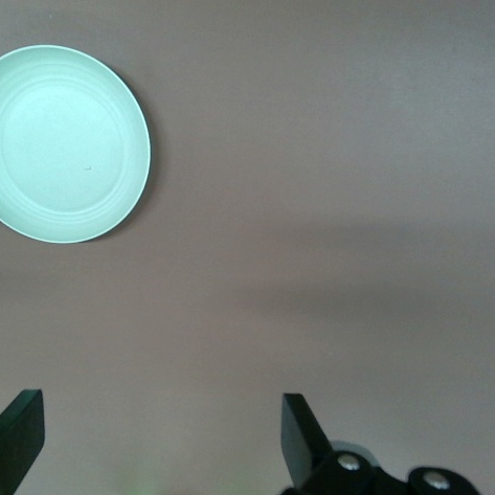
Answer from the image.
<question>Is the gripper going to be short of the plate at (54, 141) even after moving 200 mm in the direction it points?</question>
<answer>Yes.</answer>
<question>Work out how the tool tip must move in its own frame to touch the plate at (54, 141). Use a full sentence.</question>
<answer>The hand-frame displacement from the fingertips to the plate at (54, 141) is 15.3 cm left, 15.5 cm up and 34.7 cm forward.</answer>
